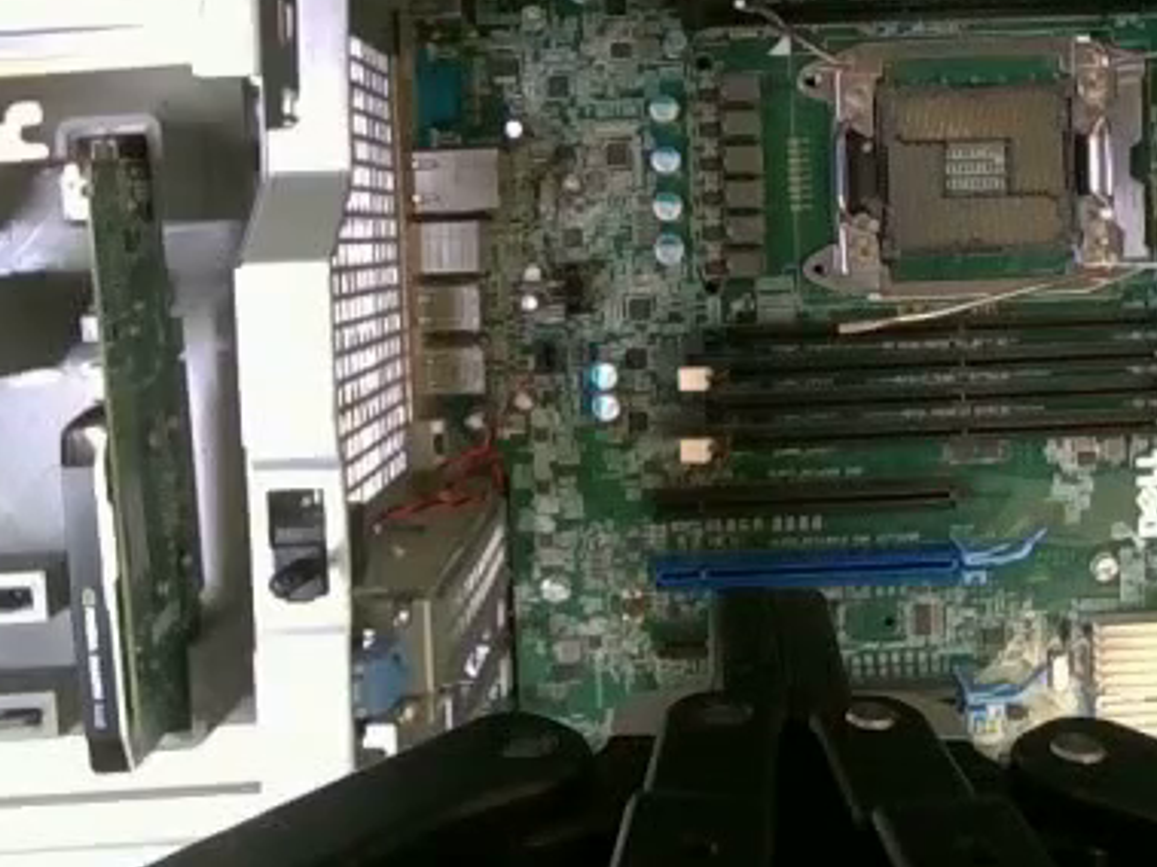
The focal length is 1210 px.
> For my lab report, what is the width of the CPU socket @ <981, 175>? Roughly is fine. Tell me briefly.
To grasp the CPU socket @ <981, 175>, the gripper must open about 9 centimetres.
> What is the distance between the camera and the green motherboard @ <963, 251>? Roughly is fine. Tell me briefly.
The distance between the lens and the green motherboard @ <963, 251> is 36 centimetres.
